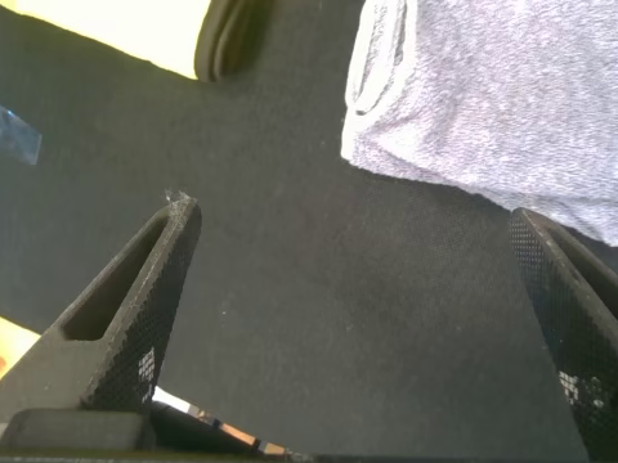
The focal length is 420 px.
Estimate the distance from the camera to the grey towel located at (542, 104). Answer in cm. Answer in JSON.
Answer: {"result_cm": 17.7}
Is the gap between the camera and the point at (307, 210) smaller than 65 cm? Answer in JSON.
Answer: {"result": true}
Find how much deeper the point at (488, 260) is than the point at (596, 113) in this image. Answer in cm. Answer in JSON.
Answer: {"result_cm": 7.1}
